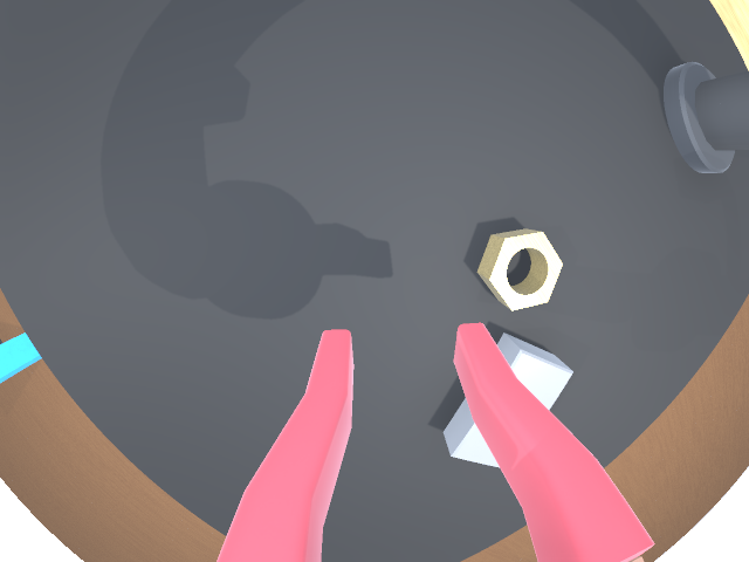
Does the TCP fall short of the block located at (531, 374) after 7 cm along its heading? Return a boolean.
False
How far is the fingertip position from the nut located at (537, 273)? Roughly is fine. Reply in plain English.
10 cm from the fingertips.
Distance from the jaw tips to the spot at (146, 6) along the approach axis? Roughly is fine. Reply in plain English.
11 cm from the fingertips.
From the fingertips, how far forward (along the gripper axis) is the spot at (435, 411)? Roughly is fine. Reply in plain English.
Looks like 5 cm.
